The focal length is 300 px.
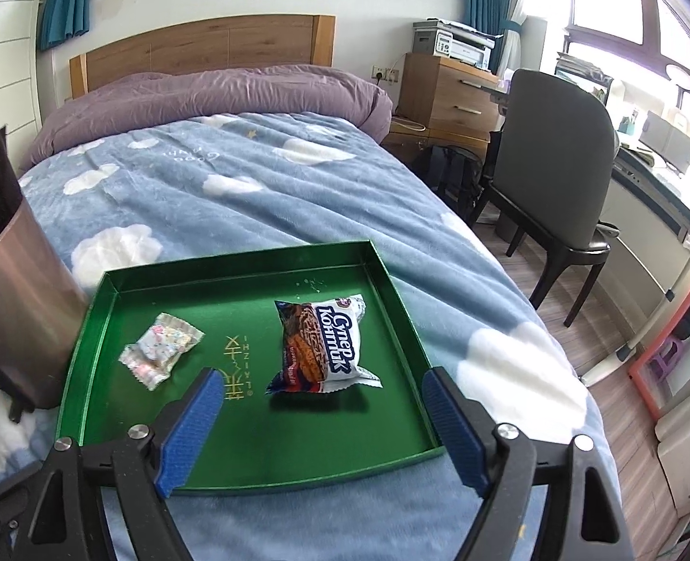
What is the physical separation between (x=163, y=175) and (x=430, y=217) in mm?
494

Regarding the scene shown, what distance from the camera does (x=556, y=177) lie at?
629mm

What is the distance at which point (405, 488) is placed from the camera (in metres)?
0.165

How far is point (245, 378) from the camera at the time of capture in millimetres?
219

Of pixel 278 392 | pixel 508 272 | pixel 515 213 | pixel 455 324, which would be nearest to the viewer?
pixel 278 392

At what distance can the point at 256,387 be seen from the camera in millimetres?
214

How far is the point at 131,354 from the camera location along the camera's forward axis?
192mm

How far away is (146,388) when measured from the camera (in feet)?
0.643

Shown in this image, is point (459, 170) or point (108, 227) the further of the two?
point (459, 170)

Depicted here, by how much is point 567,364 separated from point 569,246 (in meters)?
0.591

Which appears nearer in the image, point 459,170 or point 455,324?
point 455,324

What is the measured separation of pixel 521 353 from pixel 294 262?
10.03 inches

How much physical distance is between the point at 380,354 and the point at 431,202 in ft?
1.093

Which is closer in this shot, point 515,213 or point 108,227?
point 108,227

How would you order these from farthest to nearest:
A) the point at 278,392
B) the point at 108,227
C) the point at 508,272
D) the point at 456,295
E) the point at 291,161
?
the point at 508,272, the point at 291,161, the point at 108,227, the point at 456,295, the point at 278,392

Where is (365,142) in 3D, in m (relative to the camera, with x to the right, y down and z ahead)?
(0.060, -0.367, 0.731)

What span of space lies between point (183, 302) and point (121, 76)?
5.607 feet

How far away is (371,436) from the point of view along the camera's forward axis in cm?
19.6

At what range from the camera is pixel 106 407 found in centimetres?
17.2

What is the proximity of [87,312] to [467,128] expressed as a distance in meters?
1.762

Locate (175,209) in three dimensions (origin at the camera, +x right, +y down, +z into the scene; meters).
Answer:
(-0.242, -0.105, 0.369)

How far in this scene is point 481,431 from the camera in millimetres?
72

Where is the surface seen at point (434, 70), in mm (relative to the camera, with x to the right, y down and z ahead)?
(479, -1079, 1194)
